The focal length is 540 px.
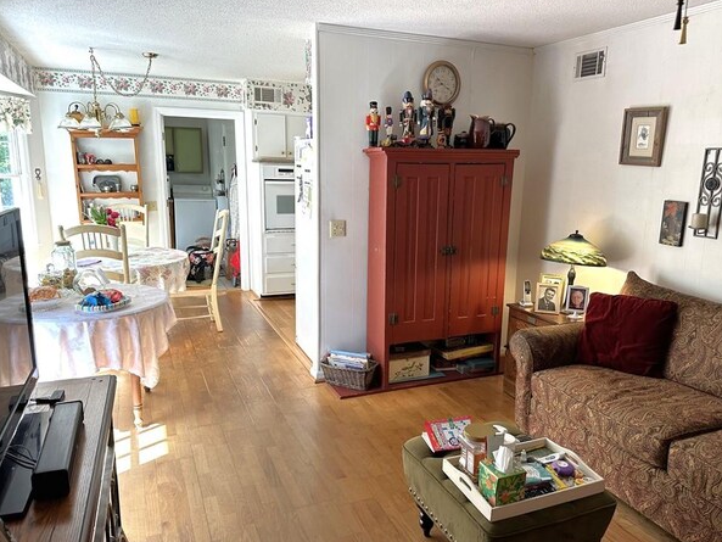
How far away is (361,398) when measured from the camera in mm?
3549

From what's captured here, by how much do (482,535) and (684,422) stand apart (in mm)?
1087

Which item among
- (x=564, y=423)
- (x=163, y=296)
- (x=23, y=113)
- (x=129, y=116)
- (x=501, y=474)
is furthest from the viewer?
(x=129, y=116)

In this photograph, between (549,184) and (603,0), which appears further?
(549,184)

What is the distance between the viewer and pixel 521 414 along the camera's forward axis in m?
2.97

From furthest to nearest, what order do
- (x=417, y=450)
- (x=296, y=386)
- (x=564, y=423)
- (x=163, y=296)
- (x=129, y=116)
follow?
(x=129, y=116), (x=296, y=386), (x=163, y=296), (x=564, y=423), (x=417, y=450)

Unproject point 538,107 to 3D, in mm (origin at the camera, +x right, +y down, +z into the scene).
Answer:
(1322, -1213, 3989)

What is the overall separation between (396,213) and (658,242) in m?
1.57

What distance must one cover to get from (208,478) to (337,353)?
4.34 feet

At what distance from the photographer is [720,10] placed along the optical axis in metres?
2.76

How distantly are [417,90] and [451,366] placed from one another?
6.55ft

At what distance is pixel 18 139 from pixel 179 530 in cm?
414

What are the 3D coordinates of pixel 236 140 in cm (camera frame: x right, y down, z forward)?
(-140, -147, 609)

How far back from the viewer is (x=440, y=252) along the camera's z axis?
364cm

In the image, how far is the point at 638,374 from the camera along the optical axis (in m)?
2.74

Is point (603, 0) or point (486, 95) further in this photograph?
point (486, 95)

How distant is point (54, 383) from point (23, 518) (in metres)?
0.76

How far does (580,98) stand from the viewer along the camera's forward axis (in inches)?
143

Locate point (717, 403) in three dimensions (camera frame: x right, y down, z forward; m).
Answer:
(1.60, 0.59, 2.37)

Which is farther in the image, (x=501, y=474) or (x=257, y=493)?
(x=257, y=493)

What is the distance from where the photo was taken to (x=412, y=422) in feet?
10.6

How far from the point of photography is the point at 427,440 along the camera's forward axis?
2.19 meters

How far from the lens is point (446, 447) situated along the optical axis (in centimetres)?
213
